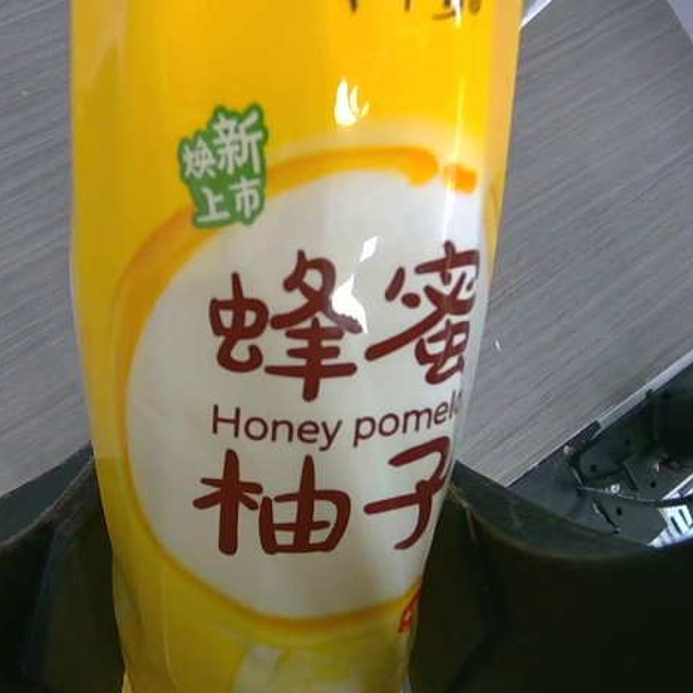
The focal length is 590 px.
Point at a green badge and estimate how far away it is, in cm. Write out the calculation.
Location: (223, 167)
Edge pixels: (223, 106), (223, 225)
Apparent size = 225 - 106 = 119 px
Actual size ≈ 1.3 cm
Distance from the camera = focal length × actual size / apparent size = 590 × 1.3 / 119 = 6.4 cm
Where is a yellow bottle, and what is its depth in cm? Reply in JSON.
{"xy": [293, 372], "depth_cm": 7.1}
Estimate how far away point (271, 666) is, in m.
0.086
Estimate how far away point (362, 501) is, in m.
0.077
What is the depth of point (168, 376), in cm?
7.4
